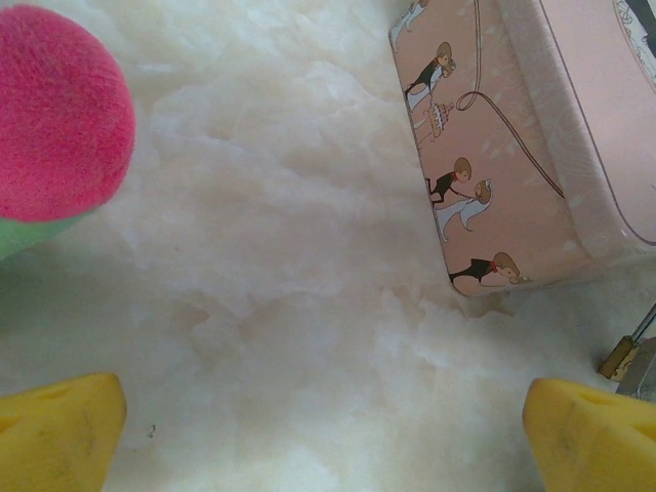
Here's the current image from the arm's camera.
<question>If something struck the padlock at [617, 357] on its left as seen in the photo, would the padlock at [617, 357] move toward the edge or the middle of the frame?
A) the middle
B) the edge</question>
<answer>B)</answer>
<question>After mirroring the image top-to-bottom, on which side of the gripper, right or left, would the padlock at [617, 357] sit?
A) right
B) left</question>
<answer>A)</answer>
